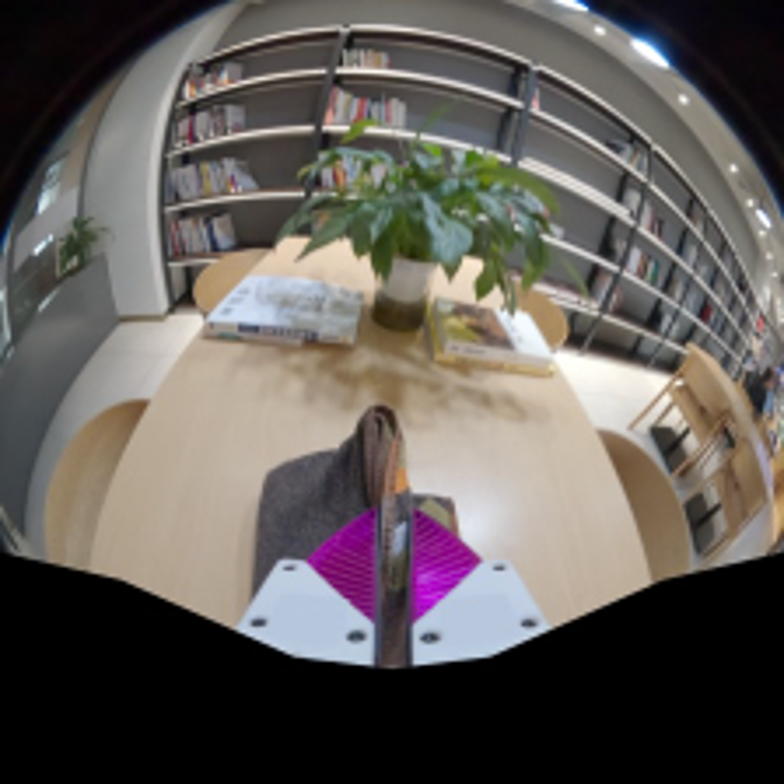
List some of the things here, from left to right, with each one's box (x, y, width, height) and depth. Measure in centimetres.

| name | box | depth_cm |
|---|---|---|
| wooden chair | [192, 248, 74, 67] | 76.6 |
| white book | [206, 276, 158, 70] | 47.5 |
| white book | [214, 214, 24, 38] | 160.7 |
| green potted plant | [276, 130, 280, 202] | 28.1 |
| yellow book | [427, 304, 129, 74] | 47.4 |
| wooden chair | [514, 280, 56, 70] | 77.1 |

